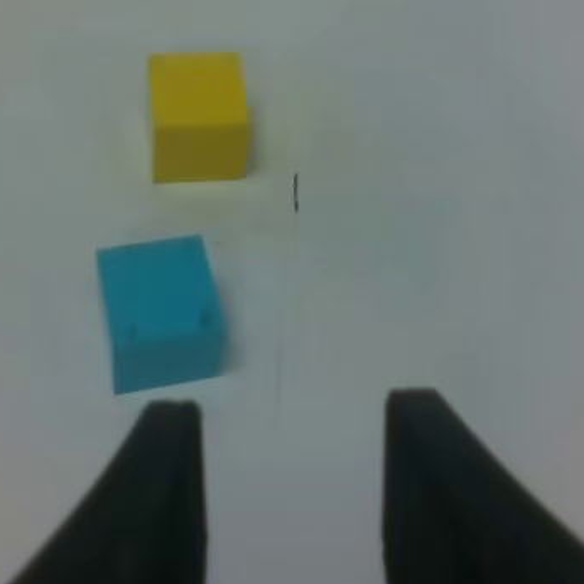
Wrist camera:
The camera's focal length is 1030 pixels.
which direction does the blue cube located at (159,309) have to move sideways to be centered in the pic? right
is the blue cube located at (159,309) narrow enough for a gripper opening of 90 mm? Yes
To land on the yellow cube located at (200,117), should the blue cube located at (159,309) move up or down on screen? up
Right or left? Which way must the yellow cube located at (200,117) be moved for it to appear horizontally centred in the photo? right
